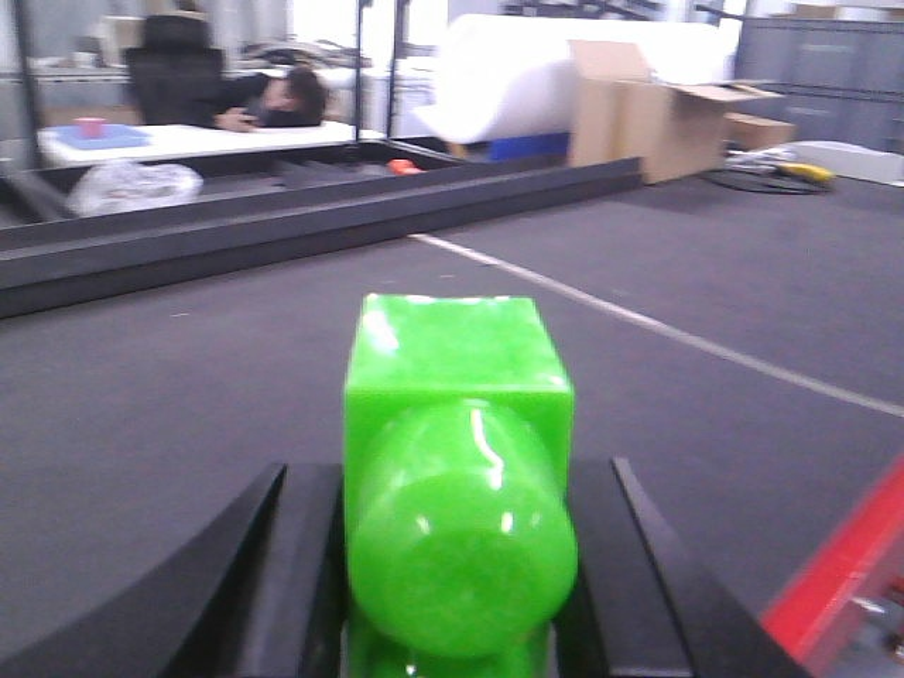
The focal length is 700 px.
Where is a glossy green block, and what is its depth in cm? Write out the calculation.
Position in the image: (459, 425)
Opposite edges: (343, 485), (567, 485)
Size in pixels = 567 - 343 = 224 px
Actual size ≈ 3.2 cm
Distance from the camera = focal length · actual size / size in pixels = 700 · 3.2 / 224 = 10.0 cm
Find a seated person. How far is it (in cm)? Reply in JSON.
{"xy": [290, 98], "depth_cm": 262.7}
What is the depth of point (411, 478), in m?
0.088
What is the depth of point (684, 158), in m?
1.794
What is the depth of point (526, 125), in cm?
193.4
